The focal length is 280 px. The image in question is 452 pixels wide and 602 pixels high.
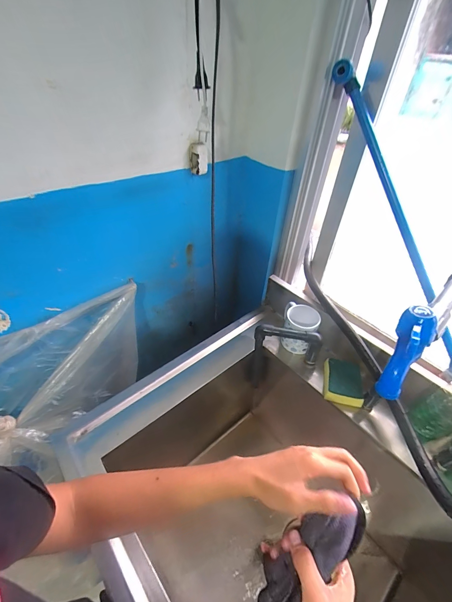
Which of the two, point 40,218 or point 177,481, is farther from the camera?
point 40,218

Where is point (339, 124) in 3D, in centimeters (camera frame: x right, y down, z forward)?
(25.0, -39.2, 62.4)

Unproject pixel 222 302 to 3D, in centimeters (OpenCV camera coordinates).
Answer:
(-0.9, 0.5, 85.1)

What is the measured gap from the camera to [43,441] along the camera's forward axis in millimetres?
591

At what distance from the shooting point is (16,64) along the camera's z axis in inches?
9.74

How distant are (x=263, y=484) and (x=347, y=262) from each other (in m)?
0.601

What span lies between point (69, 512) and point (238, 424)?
62.4 centimetres

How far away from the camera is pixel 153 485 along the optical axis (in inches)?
13.76

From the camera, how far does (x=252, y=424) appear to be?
2.970 ft

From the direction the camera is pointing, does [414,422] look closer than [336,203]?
Yes

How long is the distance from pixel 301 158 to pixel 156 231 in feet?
1.157

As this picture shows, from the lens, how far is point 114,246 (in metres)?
0.575

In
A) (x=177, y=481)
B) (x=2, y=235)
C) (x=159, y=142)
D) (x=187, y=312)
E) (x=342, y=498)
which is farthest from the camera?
(x=187, y=312)

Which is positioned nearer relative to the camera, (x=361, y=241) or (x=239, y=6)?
(x=239, y=6)

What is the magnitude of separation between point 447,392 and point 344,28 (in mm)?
665

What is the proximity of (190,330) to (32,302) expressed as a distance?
0.438 meters

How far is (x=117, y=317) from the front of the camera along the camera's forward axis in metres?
0.640

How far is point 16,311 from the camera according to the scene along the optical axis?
0.545 metres

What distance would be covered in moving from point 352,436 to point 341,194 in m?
0.668

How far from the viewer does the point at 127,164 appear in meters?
0.487

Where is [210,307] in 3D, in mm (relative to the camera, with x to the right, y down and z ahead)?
(-47, 20, 877)

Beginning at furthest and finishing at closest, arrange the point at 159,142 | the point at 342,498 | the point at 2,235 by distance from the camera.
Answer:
the point at 159,142, the point at 2,235, the point at 342,498

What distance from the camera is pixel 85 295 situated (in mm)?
614
